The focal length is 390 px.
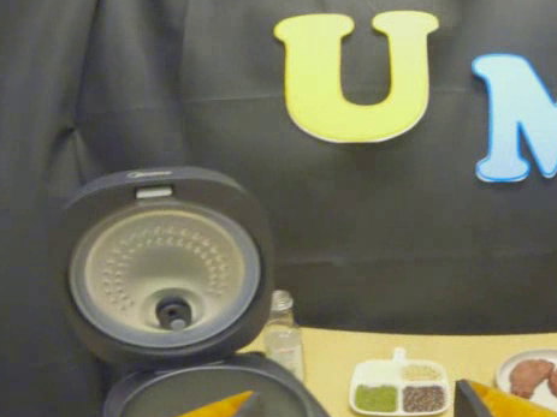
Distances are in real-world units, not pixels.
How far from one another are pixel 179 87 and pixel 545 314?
1.06 meters

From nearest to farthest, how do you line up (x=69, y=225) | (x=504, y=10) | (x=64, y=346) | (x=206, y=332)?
(x=69, y=225)
(x=206, y=332)
(x=504, y=10)
(x=64, y=346)

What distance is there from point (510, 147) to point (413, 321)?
497 mm

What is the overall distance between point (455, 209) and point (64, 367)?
101.6cm

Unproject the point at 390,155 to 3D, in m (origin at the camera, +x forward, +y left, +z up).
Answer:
(0.758, -0.227, 0.125)

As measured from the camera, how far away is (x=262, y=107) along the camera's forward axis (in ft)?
2.62

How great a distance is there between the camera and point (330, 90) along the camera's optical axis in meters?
0.76

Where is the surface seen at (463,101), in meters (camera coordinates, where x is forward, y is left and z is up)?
(0.703, -0.377, 0.258)

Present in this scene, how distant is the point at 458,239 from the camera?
75.3cm

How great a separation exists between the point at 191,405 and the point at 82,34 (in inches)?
38.85

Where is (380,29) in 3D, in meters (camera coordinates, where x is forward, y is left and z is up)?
(0.713, -0.199, 0.435)

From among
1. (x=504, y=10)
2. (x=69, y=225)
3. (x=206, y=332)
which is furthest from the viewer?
(x=504, y=10)

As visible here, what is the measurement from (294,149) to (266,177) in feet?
0.29

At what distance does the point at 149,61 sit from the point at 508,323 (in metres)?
1.12

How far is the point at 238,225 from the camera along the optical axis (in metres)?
0.40

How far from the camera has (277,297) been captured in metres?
0.59

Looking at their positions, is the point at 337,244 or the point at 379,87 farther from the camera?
the point at 337,244

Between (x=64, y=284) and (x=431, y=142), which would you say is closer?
(x=64, y=284)

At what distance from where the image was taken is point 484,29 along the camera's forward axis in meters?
0.65

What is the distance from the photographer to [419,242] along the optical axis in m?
0.77

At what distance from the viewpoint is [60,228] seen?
324 mm

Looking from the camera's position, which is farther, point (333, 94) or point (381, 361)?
point (333, 94)

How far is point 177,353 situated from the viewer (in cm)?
42.6
